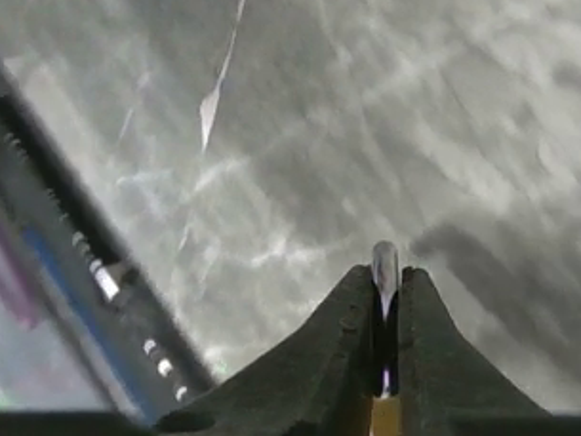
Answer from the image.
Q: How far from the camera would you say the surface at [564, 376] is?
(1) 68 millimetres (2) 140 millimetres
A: (2) 140 millimetres
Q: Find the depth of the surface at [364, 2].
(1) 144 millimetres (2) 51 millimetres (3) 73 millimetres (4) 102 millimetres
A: (1) 144 millimetres
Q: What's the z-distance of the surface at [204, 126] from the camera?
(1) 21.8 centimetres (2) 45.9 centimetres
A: (1) 21.8 centimetres
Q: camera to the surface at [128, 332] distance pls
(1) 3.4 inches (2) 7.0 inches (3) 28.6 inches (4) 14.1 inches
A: (4) 14.1 inches
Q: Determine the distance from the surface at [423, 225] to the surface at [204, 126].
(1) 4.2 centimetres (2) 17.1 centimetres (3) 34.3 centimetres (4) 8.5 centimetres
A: (4) 8.5 centimetres
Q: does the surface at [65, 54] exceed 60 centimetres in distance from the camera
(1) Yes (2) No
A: (2) No
